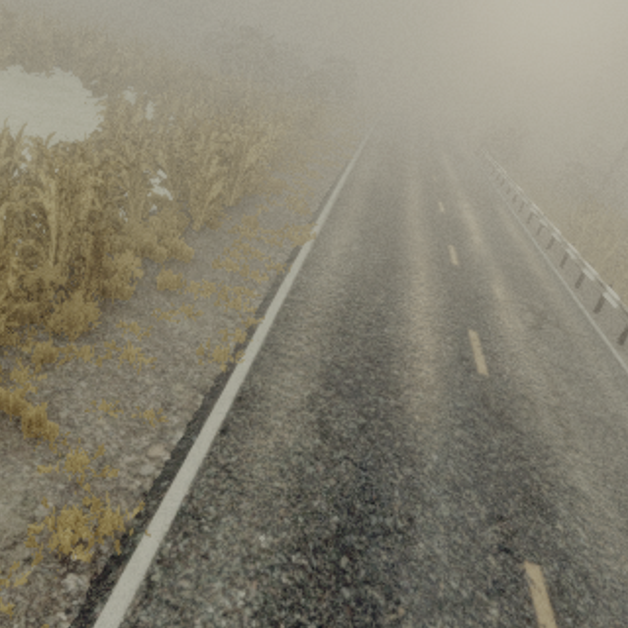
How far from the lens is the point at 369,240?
1577cm

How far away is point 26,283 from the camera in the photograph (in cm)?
812

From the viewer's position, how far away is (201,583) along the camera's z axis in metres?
5.60

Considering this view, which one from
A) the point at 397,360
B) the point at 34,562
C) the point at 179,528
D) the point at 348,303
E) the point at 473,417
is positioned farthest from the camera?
the point at 348,303

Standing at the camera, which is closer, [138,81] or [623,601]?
[623,601]

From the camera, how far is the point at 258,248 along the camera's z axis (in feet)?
43.8

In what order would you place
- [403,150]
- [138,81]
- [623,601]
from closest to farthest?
[623,601], [138,81], [403,150]

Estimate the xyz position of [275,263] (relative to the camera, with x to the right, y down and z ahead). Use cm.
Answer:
(-80, -110, 1281)

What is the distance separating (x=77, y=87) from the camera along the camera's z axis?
78.8 feet

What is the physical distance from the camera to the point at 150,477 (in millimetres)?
6628

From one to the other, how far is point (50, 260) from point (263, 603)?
563 centimetres

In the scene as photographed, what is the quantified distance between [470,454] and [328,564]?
3.03m

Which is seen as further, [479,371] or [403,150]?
[403,150]

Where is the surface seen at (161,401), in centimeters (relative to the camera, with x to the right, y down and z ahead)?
(-183, 97, 778)

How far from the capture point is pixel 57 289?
921 cm

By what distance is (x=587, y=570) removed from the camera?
7.33 metres

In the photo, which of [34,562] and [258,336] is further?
[258,336]

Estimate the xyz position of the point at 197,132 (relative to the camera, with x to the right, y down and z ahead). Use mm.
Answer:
(-2886, -4505, 14834)

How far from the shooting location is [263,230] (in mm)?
14467

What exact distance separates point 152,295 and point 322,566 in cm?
530

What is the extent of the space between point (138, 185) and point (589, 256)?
54.0 feet

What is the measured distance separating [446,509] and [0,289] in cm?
546

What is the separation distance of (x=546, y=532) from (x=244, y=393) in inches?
150
